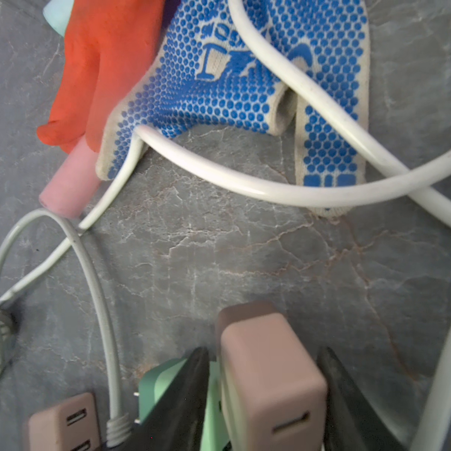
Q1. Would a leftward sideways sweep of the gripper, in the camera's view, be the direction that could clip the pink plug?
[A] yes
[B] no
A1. [A] yes

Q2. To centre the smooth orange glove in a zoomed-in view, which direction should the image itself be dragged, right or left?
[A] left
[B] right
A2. [B] right

